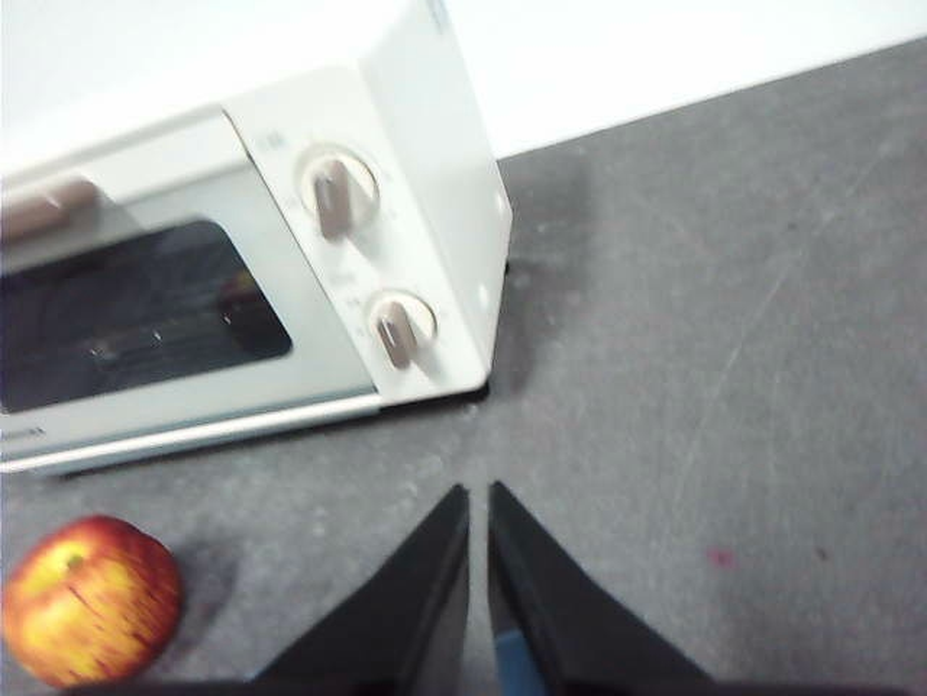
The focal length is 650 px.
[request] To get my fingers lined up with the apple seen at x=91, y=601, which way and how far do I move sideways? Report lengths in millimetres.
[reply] Left 165 millimetres.
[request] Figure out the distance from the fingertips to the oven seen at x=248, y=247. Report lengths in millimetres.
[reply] 242 millimetres.
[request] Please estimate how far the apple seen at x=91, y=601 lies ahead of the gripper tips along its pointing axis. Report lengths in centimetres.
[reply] 12 centimetres.
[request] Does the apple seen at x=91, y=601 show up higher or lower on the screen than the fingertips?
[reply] Lower.
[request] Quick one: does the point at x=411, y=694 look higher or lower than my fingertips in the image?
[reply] Lower.
